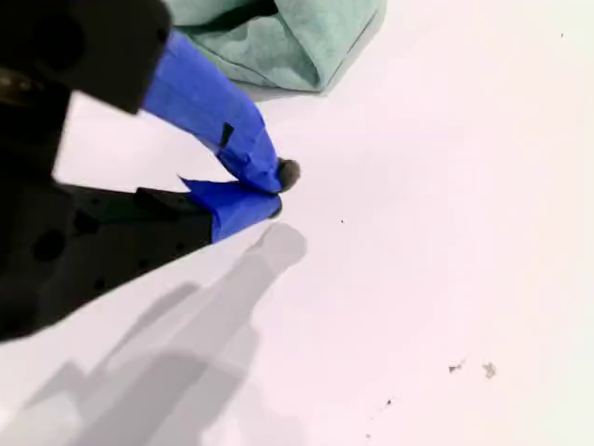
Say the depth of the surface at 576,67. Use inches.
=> 7.4
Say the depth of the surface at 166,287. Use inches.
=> 6.7
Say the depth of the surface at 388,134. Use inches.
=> 7.6
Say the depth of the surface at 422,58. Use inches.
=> 9.2
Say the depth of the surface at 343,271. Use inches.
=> 5.8
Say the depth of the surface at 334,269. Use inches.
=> 5.9
